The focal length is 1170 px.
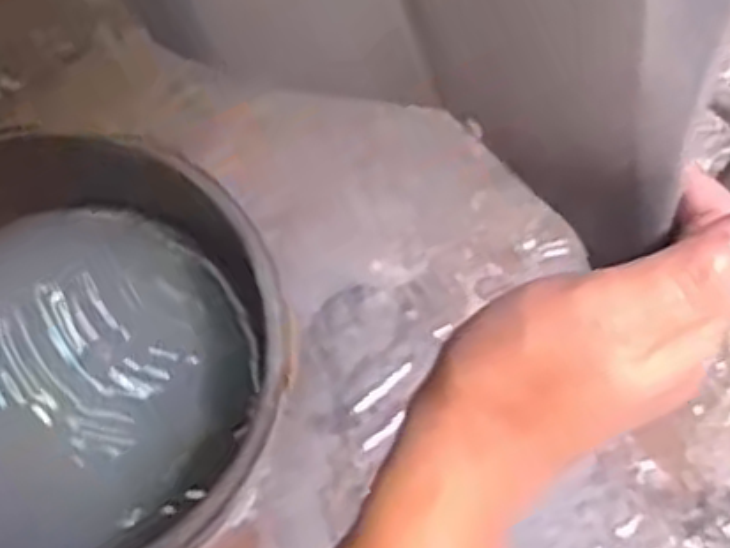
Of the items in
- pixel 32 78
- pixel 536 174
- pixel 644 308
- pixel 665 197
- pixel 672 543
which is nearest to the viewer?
pixel 644 308

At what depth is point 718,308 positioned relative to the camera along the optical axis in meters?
0.33

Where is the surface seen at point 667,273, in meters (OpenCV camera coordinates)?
(0.085, 0.000, 0.328)

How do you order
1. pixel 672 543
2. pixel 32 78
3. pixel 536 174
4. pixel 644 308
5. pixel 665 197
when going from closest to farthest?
pixel 644 308 < pixel 665 197 < pixel 536 174 < pixel 672 543 < pixel 32 78

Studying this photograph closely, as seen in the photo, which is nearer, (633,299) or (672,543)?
(633,299)

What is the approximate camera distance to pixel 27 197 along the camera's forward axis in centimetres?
62.6

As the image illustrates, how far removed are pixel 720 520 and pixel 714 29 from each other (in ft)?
1.75

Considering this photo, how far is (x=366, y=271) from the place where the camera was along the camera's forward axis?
81.4cm

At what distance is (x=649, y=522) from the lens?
0.77 metres

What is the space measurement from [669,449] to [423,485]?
0.48 m

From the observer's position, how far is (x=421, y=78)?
1.320ft

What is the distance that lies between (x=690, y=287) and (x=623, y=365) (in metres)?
0.03

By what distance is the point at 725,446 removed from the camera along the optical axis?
0.79 metres

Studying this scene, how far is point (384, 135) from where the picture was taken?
836mm

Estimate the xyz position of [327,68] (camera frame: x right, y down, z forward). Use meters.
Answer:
(-0.013, -0.072, 0.408)

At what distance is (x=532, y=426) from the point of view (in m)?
0.34

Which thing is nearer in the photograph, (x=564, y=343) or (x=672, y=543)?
(x=564, y=343)

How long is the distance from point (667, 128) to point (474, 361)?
0.09 metres

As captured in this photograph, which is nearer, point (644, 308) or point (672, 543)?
point (644, 308)

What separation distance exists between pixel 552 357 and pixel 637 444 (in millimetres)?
480

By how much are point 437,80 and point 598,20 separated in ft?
0.28

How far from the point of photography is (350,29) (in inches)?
15.68

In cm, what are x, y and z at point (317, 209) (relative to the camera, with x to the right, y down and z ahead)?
(-3.3, -4.6, 82.7)
